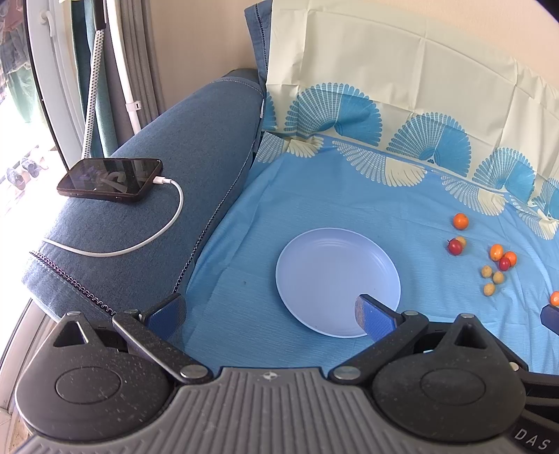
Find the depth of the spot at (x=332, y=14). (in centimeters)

45 cm.

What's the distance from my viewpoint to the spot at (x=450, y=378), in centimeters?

5 cm.

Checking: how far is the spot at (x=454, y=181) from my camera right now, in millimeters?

579 mm.

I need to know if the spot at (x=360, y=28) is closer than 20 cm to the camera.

No.

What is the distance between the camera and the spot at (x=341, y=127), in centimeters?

62 cm.

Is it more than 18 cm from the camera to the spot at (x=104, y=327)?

No.

